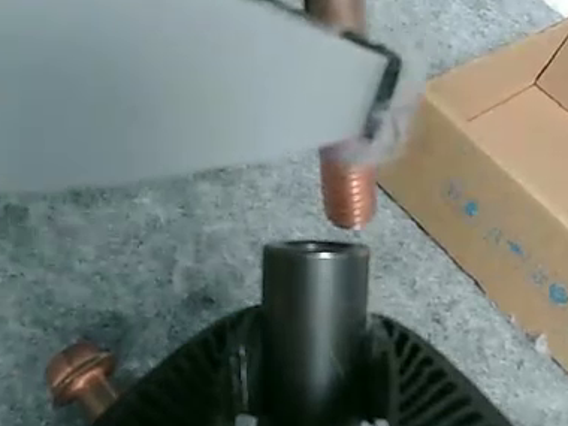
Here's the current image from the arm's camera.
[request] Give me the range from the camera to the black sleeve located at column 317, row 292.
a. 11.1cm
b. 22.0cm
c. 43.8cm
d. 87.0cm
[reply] a
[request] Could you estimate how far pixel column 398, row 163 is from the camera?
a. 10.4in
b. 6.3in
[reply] a
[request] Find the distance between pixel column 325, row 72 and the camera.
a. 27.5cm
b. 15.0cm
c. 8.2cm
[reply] c
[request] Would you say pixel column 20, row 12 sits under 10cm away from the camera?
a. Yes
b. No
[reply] a
